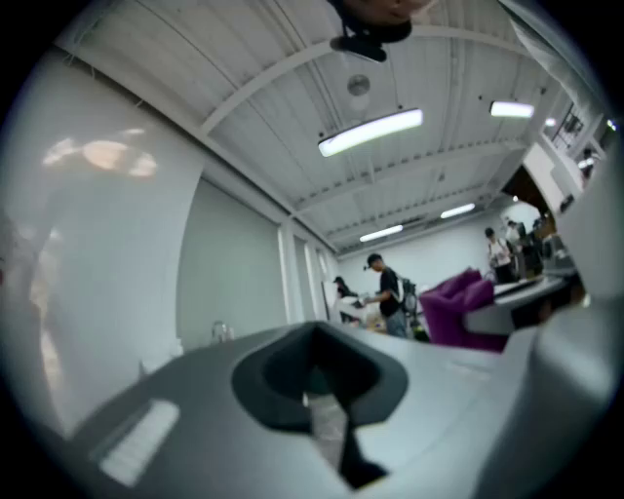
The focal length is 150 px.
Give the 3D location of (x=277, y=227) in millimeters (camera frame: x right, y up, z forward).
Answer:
(-679, 408, 2639)

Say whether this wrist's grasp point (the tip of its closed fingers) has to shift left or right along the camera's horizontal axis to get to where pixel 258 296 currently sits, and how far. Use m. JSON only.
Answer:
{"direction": "left", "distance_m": 0.708}

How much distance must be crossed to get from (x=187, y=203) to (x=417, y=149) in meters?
3.105

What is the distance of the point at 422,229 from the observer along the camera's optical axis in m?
4.074

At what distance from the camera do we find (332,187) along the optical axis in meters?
2.469

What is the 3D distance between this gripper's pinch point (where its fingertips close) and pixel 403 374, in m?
0.071

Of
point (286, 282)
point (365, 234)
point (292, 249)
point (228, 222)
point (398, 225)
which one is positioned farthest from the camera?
point (365, 234)

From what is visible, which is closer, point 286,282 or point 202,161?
point 202,161

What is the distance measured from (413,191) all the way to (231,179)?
3506 mm

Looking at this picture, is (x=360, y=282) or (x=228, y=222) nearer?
(x=228, y=222)

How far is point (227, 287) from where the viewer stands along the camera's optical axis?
1371mm

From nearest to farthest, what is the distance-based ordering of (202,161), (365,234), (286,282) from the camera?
(202,161) → (286,282) → (365,234)

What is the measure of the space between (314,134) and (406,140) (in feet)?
4.472

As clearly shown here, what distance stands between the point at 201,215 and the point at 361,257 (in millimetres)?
4704

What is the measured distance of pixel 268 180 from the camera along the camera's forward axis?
6.596 ft

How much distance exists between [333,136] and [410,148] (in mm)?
1463

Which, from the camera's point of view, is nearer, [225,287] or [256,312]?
[225,287]

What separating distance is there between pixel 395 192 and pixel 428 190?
3.097ft

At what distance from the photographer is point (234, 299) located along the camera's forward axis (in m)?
1.402

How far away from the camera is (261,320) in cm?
164.7

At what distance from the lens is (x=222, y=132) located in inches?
48.37

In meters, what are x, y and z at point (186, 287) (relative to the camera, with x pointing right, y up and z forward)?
(-1.067, -0.322, 0.978)

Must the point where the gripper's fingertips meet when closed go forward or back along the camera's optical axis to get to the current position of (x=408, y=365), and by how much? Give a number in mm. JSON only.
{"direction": "back", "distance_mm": 61}

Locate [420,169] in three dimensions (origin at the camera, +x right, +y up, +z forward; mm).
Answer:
(1709, 1297, 1871)

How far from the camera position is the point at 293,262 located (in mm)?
2506

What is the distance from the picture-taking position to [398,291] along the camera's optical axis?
1.506 m

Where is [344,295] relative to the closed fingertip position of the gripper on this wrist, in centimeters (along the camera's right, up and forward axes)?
(71.7, -105.0, 324.9)
